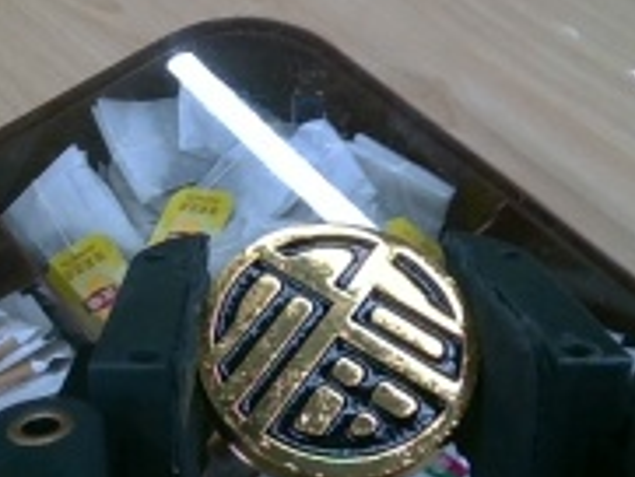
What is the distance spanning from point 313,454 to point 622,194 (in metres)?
0.274

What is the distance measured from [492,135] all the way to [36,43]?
0.217 metres

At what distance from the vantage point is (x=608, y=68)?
361 millimetres

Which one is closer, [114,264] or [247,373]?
[247,373]

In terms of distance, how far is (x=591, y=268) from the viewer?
0.751ft

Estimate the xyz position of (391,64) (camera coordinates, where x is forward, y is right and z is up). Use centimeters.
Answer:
(35.7, 3.4, 8.1)

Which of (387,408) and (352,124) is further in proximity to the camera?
(352,124)

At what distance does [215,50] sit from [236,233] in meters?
0.085

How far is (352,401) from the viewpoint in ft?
0.268

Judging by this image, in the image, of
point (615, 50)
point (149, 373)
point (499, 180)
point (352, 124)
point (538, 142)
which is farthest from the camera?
point (615, 50)

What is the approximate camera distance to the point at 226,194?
248 mm

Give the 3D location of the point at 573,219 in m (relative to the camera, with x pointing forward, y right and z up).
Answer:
(0.312, 0.101, 0.008)

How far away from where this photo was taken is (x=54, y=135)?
0.836ft

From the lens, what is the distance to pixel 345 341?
0.085m

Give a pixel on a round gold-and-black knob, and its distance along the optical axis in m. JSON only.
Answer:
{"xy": [338, 355], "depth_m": 0.084}

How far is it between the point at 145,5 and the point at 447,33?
0.149 m

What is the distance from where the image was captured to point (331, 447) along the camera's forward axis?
0.260 feet

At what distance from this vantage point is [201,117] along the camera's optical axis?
27.5 centimetres
